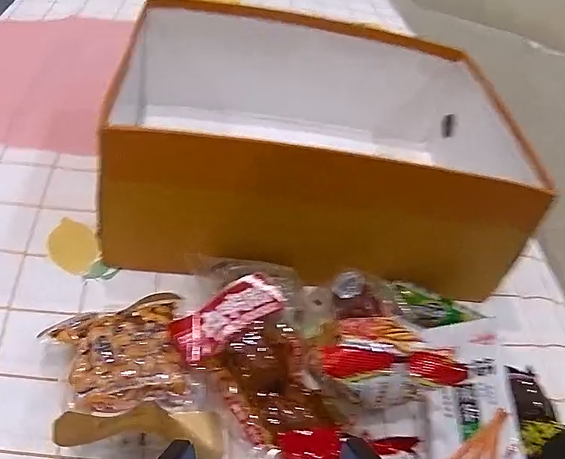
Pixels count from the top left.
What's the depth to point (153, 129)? 29.8 centimeters
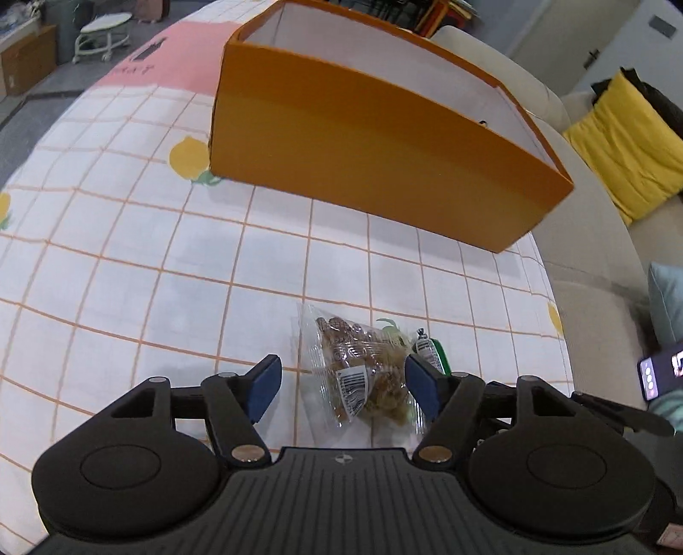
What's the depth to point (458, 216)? 26.0 centimeters
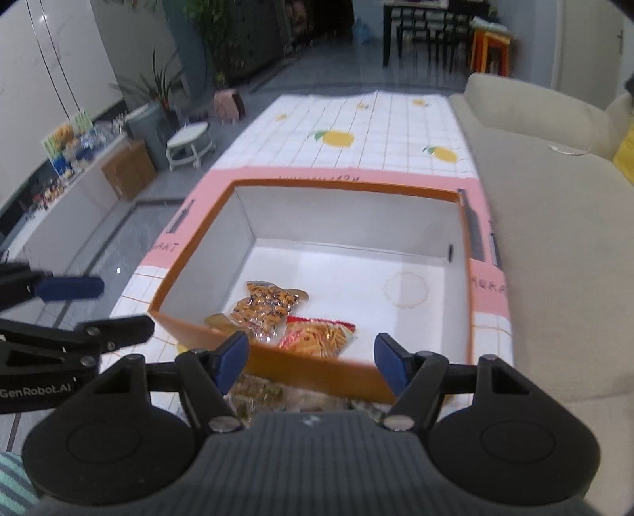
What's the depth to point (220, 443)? 4.8 centimeters
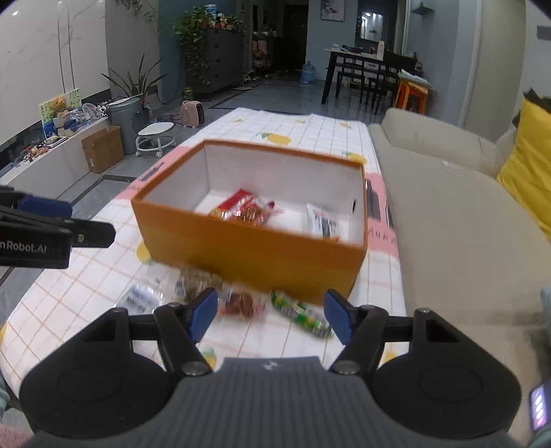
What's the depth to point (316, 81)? 418.2 centimeters
